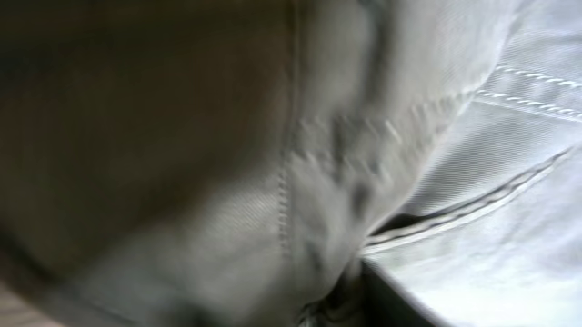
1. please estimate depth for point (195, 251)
Roughly 0.095 m
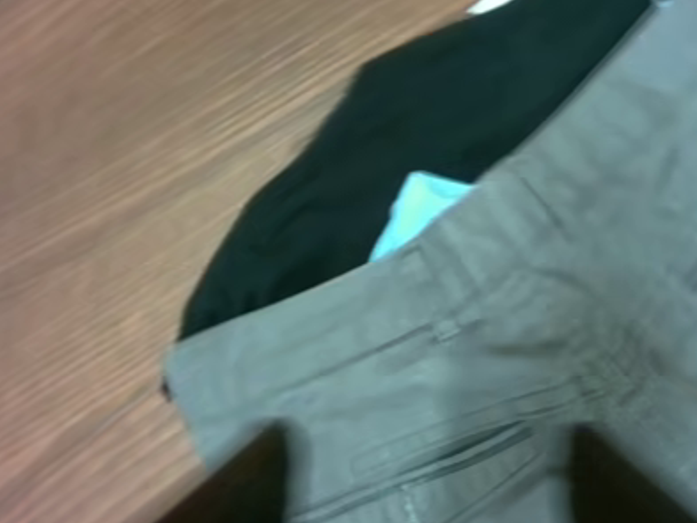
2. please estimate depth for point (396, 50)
Roughly 0.318 m
